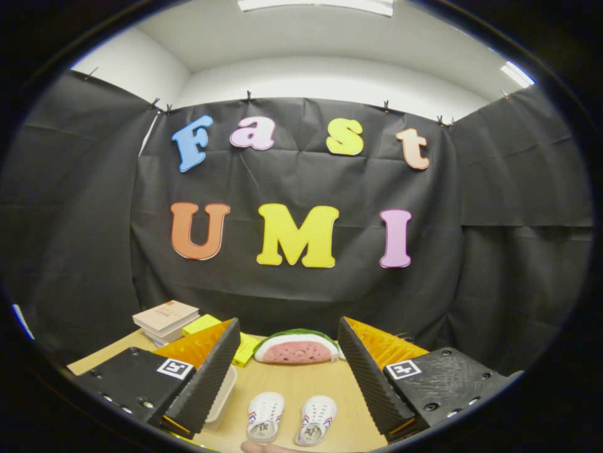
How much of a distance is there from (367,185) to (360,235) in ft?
0.87

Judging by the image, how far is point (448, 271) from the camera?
792 millimetres

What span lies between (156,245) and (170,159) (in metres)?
0.56

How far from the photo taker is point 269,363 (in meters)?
0.54

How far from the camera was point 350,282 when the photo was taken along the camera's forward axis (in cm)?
83.4

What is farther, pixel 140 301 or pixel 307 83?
pixel 307 83

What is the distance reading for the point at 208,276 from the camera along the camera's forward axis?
851 mm

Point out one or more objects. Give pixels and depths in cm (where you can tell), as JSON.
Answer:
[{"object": "person", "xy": [260, 448]}, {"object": "pale plastic storage box", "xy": [221, 394]}, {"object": "watermelon-slice plush", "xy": [296, 346], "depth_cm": 53.7}]

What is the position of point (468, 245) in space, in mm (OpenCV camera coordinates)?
(844, 99, 751)

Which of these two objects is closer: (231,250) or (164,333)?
(164,333)

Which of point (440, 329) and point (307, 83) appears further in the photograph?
point (307, 83)

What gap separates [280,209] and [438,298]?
3.077ft

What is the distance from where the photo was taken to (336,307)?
32.57 inches

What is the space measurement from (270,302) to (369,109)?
1256 mm

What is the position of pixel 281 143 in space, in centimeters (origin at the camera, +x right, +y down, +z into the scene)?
(-9.4, -46.3, 91.1)

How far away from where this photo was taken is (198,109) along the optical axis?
950 millimetres

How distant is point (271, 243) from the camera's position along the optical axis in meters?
0.87

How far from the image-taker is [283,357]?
517 mm
